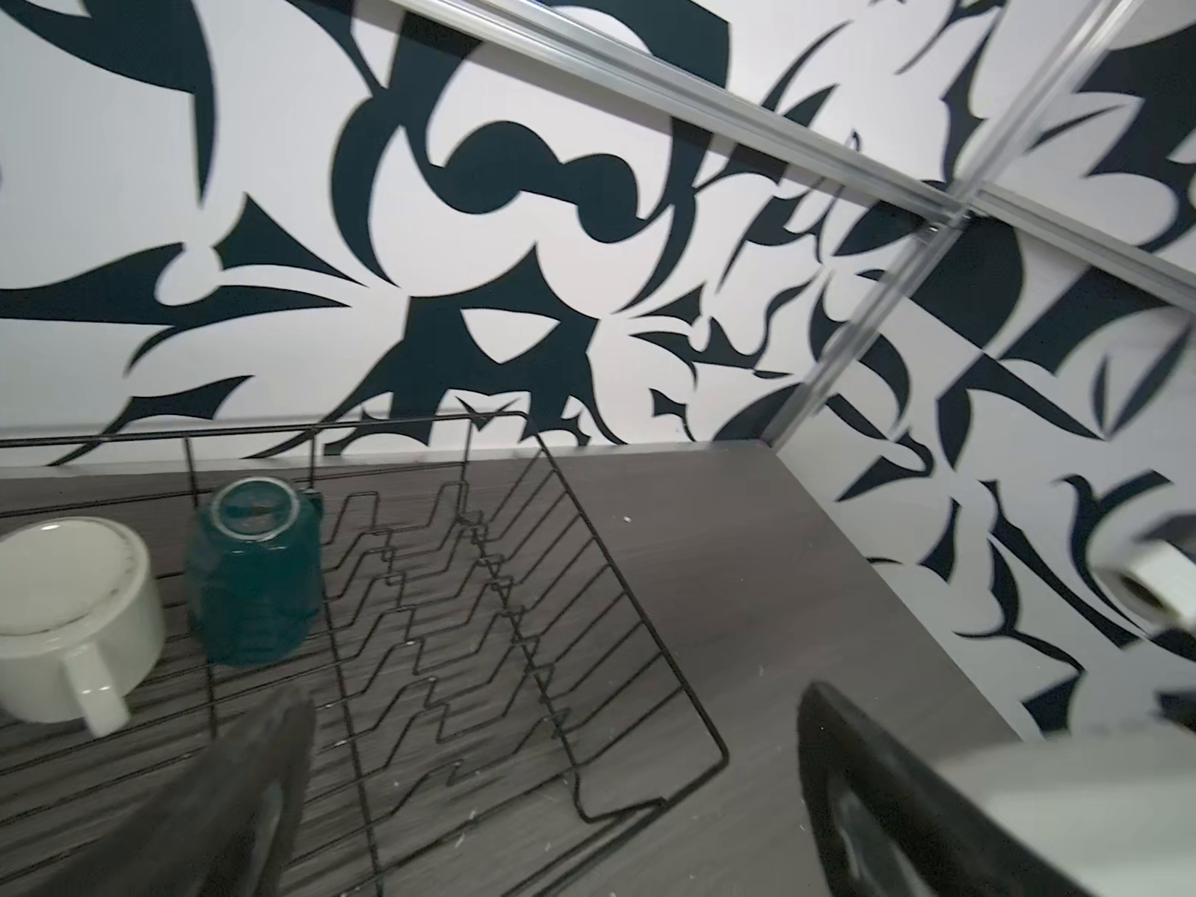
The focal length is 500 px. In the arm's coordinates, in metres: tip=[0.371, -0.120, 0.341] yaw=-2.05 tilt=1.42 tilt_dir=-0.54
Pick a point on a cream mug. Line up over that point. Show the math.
Cream mug: at (47, 613)
Where the gripper would land: below the picture
Gap right in the picture ≈ -0.201 m
Gap up in the picture ≈ 0.111 m
Picture right, in the arm's axes = (cos(yaw), sin(yaw)) = (cos(-2.05), sin(-2.05)) = (-0.461, -0.887)
Picture up, in the arm's axes = (-sin(yaw), cos(yaw)) = (0.887, -0.461)
Move = gap right × picture right + gap up × picture up = -0.201 × (-0.461, -0.887) + 0.111 × (0.887, -0.461) = (0.191, 0.127) m
Target = tip + move = (0.371, -0.120) + (0.191, 0.127) = (0.562, 0.007) m
Distance to move = √(0.191² + 0.127²) = 0.229 m
Lined up before moving (within 0.02 m)? 0.229 ≥ 0.02, so no
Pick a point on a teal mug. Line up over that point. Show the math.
Teal mug: at (252, 575)
Where the gripper would land: below the picture
Gap right in the picture ≈ -0.117 m
Gap up in the picture ≈ 0.147 m
Picture right, in the arm's axes = (cos(yaw), sin(yaw)) = (cos(-2.05), sin(-2.05)) = (-0.461, -0.887)
Picture up, in the arm's axes = (-sin(yaw), cos(yaw)) = (0.887, -0.461)
Move = gap right × picture right + gap up × picture up = -0.117 × (-0.461, -0.887) + 0.147 × (0.887, -0.461) = (0.184, 0.036) m
Target = tip + move = (0.371, -0.120) + (0.184, 0.036) = (0.555, -0.084) m
Distance to move = √(0.184² + 0.036²) = 0.187 m
Lined up before moving (within 0.02 m)? 0.187 ≥ 0.02, so no
